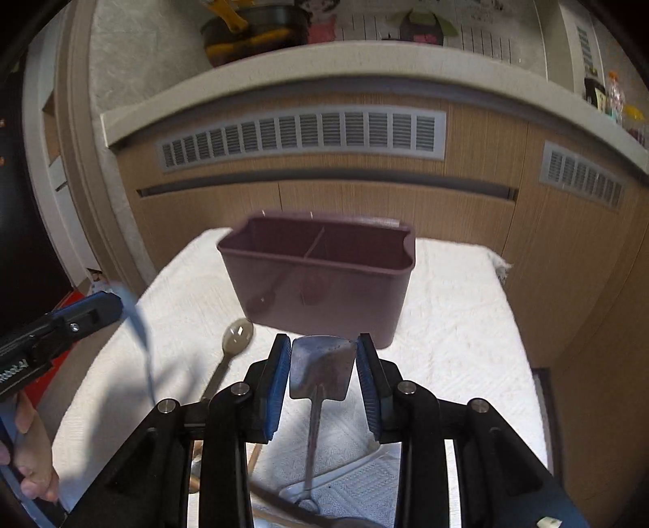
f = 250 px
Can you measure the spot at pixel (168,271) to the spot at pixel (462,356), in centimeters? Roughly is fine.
Straight line: 46 centimeters.
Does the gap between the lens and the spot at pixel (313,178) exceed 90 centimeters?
No.
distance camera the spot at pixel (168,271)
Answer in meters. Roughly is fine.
0.38 meters or so.
